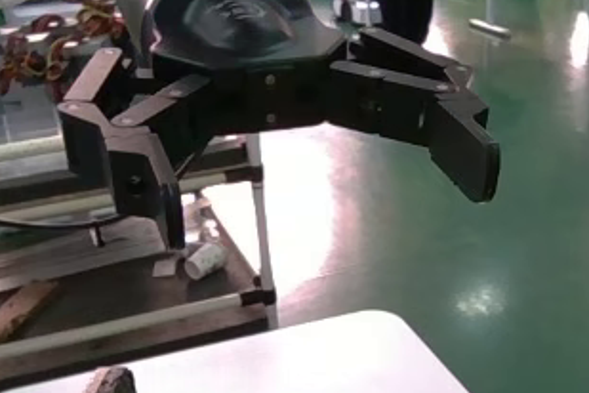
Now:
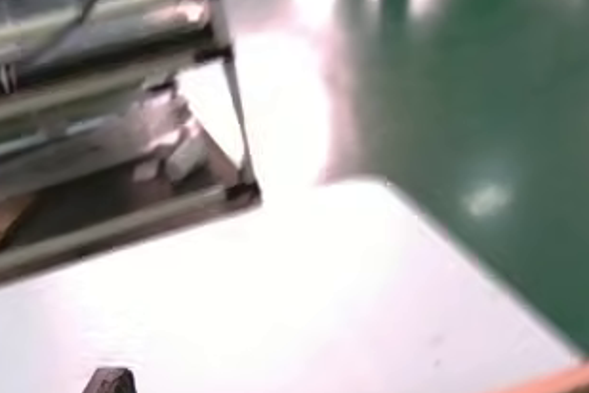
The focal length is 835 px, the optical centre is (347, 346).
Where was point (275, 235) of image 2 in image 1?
[294, 357]
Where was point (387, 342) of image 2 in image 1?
out of view
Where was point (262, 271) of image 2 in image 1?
[280, 392]
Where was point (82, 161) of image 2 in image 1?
[106, 252]
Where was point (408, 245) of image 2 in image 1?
[417, 378]
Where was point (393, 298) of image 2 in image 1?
out of view
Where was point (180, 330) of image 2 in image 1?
out of view
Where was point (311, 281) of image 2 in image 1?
out of view
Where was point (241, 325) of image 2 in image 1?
out of view
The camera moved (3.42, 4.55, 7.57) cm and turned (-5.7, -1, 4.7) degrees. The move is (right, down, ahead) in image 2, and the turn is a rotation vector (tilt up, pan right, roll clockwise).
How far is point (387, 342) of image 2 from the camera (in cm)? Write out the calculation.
Same point in image 1: out of view, so can't triangulate
Depth ≈ 85.1 cm
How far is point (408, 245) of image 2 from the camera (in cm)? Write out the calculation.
Same point in image 1: (417, 378)
Lens distortion: small
With the camera's turn undone = (417, 378) rotated by (5.7, 1, -4.7) degrees = (431, 288)
Shift in y = 288 - 245 = 43 px
Pixels from centre = 288 - 346 = -58 px
Depth = (focal length × move down - pixels from centre × move ahead) / shift = (835 × 4.55 - (-58) × 7.57) / 43 = (3799.25 - (-439.06)) / 43 = 4238.31 / 43 = 98.6 cm
